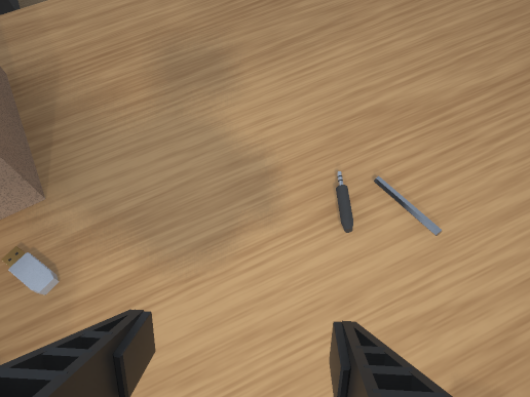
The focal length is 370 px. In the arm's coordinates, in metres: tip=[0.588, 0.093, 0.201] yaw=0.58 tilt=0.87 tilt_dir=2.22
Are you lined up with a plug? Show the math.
Plug: at (344, 204)
Going straight down, the gripper lands at: (279, 395)
Error right in the image ≈ 0.036 m
Error up in the image ≈ 0.117 m
Image right, in the arm's axes = (cos(yaw), sin(yaw)) = (cos(0.58), sin(0.58)) = (0.836, 0.548)
Image up, in the arm's axes = (-sin(yaw), cos(yaw)) = (-0.548, 0.836)
Move = error right * image right + error up * image up = 0.036 * (0.836, 0.548) + 0.117 * (-0.548, 0.836) = (-0.034, 0.118) m
Target = tip + move = (0.588, 0.093) + (-0.034, 0.118) = (0.554, 0.211) m
Distance to move = sqrt((-0.034)^2 + 0.118^2) = 0.123 m
Lined up (within 0.02 m)? 0.123 >= 0.02, so no
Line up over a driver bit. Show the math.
Driver bit: at (408, 206)
Going straight down, the gripper lands at: (279, 395)
Error right in the image ≈ 0.077 m
Error up in the image ≈ 0.118 m
Image right, in the arm's axes = (cos(yaw), sin(yaw)) = (cos(0.58), sin(0.58)) = (0.836, 0.548)
Image up, in the arm's axes = (-sin(yaw), cos(yaw)) = (-0.548, 0.836)
Move = error right * image right + error up * image up = 0.077 * (0.836, 0.548) + 0.118 * (-0.548, 0.836) = (0.000, 0.141) m
Target = tip + move = (0.588, 0.093) + (0.000, 0.141) = (0.588, 0.234) m
Distance to move = sqrt(0.000^2 + 0.141^2) = 0.141 m
Lined up before moving (within 0.02 m)? 0.141 >= 0.02, so no
